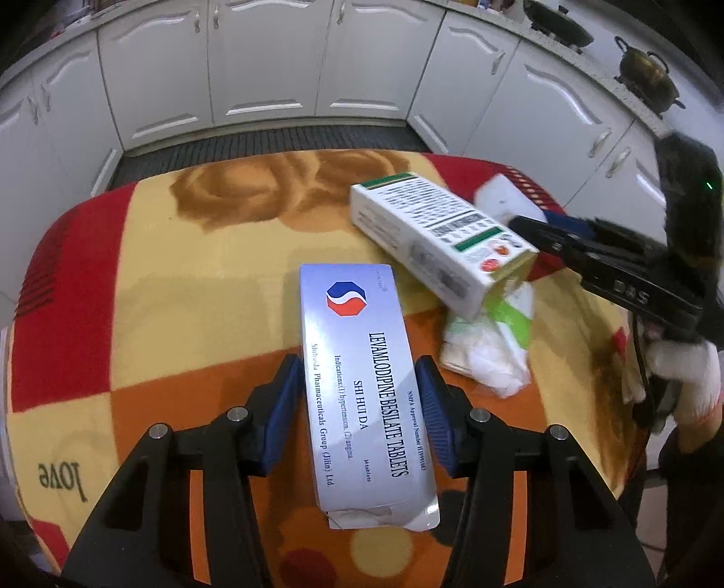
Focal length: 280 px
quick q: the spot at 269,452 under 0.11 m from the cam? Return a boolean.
True
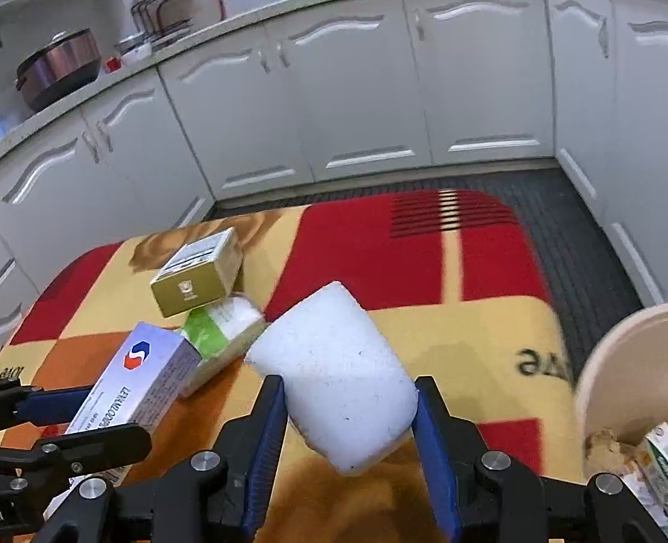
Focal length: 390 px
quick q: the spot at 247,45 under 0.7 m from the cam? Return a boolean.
False
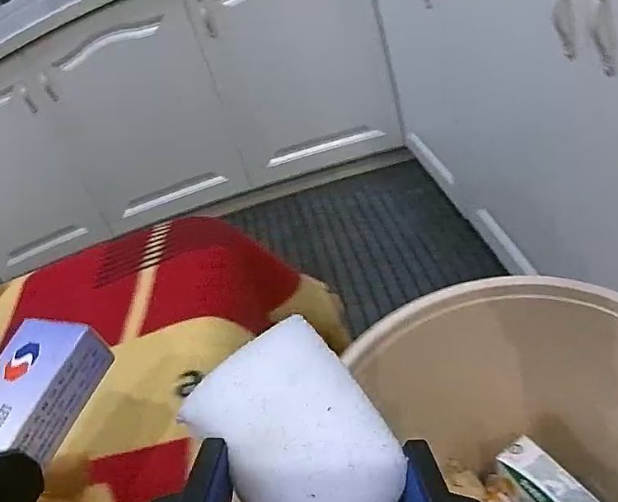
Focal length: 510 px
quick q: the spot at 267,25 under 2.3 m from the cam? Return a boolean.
True
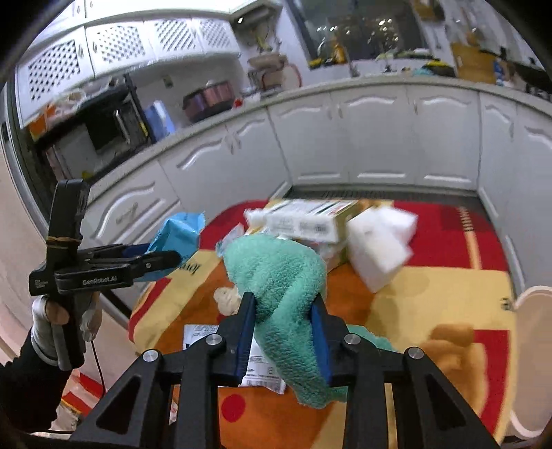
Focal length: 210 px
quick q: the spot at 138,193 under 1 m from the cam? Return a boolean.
True
